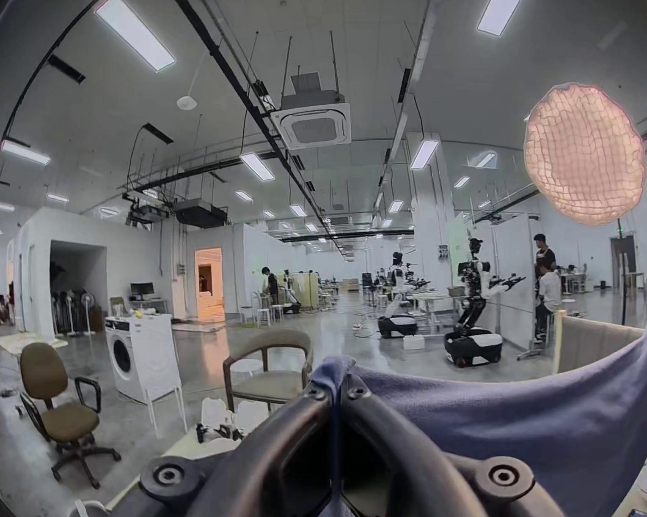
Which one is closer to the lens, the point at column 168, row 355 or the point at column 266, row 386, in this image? the point at column 266, row 386
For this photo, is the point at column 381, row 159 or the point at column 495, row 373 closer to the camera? the point at column 495, row 373
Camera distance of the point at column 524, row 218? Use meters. 2.25 m
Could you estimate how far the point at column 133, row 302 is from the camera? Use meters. 5.56 m
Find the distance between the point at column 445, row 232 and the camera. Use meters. 5.83 m
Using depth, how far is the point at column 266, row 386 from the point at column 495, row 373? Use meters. 2.32 m
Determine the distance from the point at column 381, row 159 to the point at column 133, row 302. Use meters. 8.78 m
